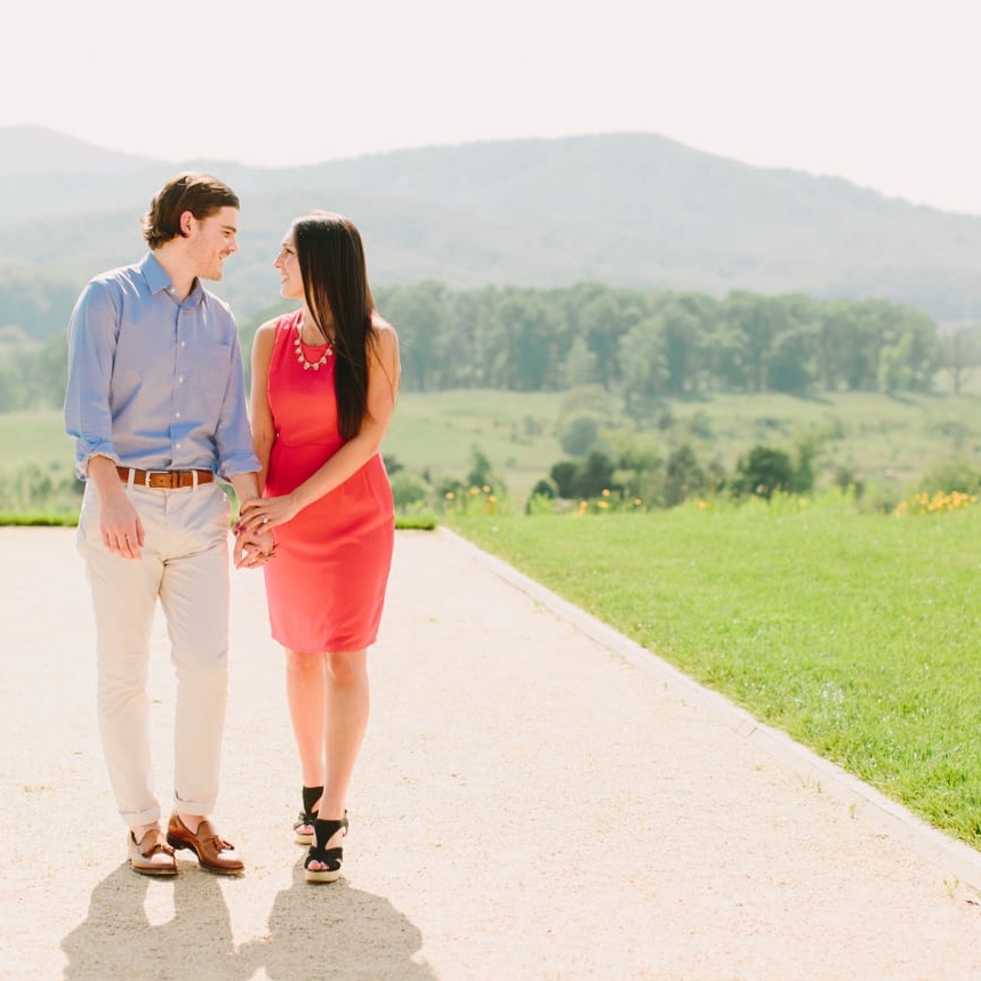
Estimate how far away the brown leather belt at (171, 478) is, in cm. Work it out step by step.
Endpoints: (120, 477), (213, 480)
Real size ≈ 28.9 cm
Size in pixels = sqrt((213 - 120)^2 + (480 - 477)^2) = 93 px
Focal length ≈ 1590 px
Distance from the camera = focal length * real size / size in pixels = 1590 * 28.9 / 93 = 494.1 cm
